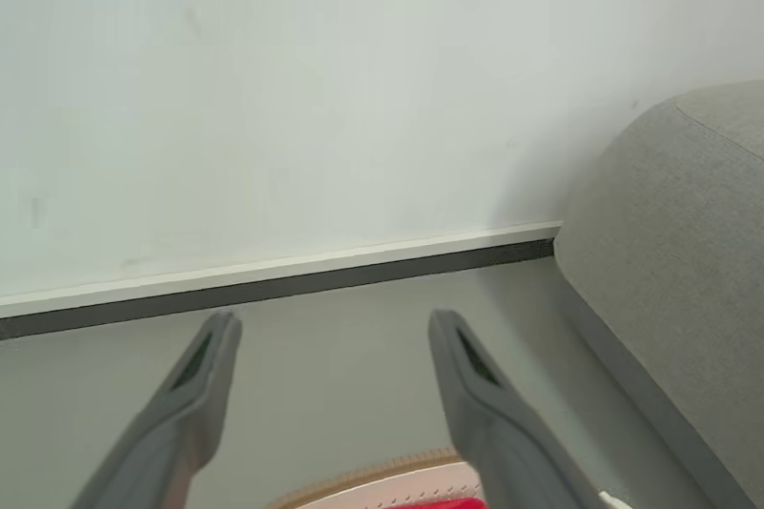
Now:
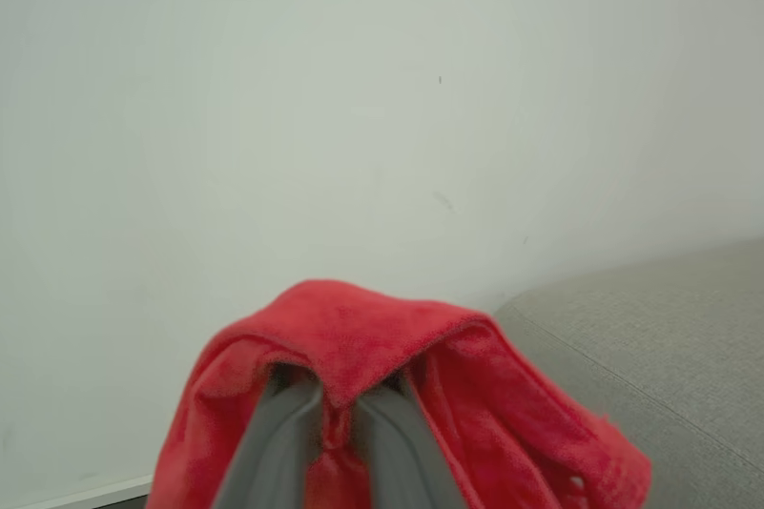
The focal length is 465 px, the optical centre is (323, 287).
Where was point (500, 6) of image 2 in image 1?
out of view
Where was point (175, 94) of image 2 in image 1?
out of view
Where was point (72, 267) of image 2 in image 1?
out of view
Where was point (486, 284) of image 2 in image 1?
[623, 83]
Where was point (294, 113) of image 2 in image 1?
out of view
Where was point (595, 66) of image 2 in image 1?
out of view
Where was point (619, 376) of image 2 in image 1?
out of view
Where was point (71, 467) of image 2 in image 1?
[110, 251]
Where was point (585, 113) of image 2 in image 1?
out of view
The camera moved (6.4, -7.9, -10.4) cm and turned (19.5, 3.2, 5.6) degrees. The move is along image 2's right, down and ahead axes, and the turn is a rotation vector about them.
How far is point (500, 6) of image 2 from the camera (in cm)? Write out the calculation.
Same point in image 1: out of view, so can't triangulate
Depth ≈ 60.1 cm
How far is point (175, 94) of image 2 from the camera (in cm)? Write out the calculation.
Same point in image 1: out of view, so can't triangulate
Depth ≈ 51.7 cm
